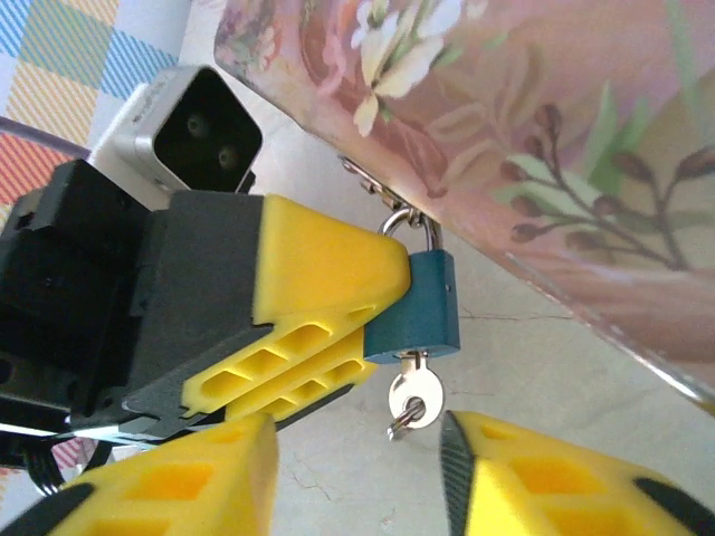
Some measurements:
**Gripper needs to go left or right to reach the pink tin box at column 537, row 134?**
Looks like right.

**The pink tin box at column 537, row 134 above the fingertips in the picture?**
Yep.

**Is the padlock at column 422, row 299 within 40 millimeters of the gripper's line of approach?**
Yep.

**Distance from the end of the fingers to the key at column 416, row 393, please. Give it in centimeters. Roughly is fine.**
2 centimeters away.

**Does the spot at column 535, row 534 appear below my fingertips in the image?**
Yep.

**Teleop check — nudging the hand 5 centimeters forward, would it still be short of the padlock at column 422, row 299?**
Nope.

